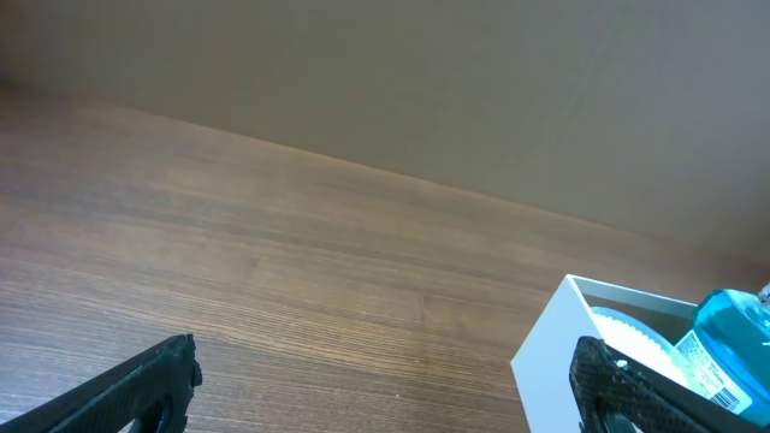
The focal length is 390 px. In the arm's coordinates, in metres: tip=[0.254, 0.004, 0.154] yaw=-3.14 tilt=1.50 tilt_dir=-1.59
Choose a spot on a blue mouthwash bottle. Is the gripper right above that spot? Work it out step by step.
Blue mouthwash bottle: at (723, 347)
Going straight down, the gripper lands: below the picture
Gap right in the picture ≈ 0.245 m
Gap up in the picture ≈ 0.111 m
Picture right, in the arm's axes = (cos(yaw), sin(yaw)) = (cos(-3.14), sin(-3.14)) = (-1.000, -0.002)
Picture up, in the arm's axes = (-sin(yaw), cos(yaw)) = (0.002, -1.000)
Move = gap right × picture right + gap up × picture up = 0.245 × (-1.000, -0.002) + 0.111 × (0.002, -1.000) = (-0.245, -0.111) m
New position = tip + move = (0.254, 0.004) + (-0.245, -0.111) = (0.009, -0.107) m
Distance to move = √((-0.245)² + (-0.111)²) = 0.269 m
Lined up (within 0.02 m)? 0.269 ≥ 0.02, so no
